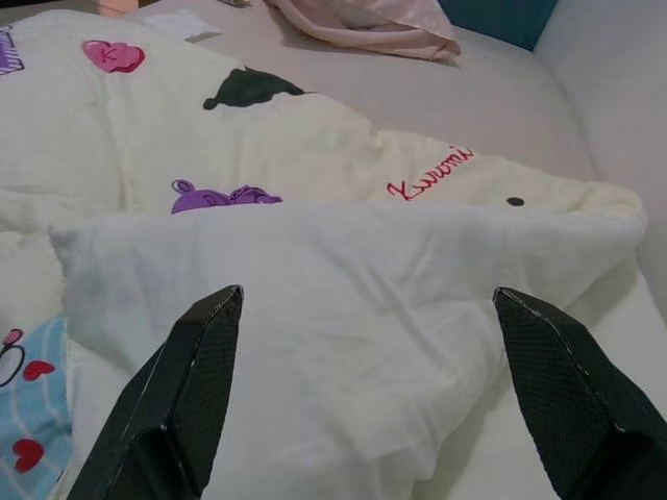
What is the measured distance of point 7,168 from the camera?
385 mm

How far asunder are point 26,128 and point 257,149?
235mm

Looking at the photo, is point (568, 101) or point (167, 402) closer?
point (167, 402)

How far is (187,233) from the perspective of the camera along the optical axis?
0.899ft

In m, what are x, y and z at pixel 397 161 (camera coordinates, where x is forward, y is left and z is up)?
(0.524, -0.076, 0.098)

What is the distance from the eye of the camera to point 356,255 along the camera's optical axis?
0.932ft

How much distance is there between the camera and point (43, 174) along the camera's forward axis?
39.0 cm

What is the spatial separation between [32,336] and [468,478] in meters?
0.291

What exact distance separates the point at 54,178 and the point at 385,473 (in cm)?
37.9

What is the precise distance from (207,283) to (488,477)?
221 millimetres

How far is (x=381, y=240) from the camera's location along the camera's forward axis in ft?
0.957

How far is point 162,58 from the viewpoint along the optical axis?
1.874ft

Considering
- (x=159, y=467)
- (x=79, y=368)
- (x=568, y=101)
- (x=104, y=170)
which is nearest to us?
(x=159, y=467)

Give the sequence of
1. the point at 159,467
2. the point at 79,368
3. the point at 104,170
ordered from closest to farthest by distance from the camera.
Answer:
the point at 159,467 < the point at 79,368 < the point at 104,170

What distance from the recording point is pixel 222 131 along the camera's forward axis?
50.1 centimetres

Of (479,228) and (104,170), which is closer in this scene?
(479,228)

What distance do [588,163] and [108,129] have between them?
2.542 ft

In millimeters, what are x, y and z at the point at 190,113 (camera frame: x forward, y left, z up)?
(514, 179, 156)

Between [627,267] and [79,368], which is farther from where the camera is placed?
[627,267]

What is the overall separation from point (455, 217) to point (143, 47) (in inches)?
20.04

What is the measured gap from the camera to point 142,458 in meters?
0.067

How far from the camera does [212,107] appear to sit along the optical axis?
0.526 metres

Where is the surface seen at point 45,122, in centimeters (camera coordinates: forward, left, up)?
(44.8, 31.1, 12.6)
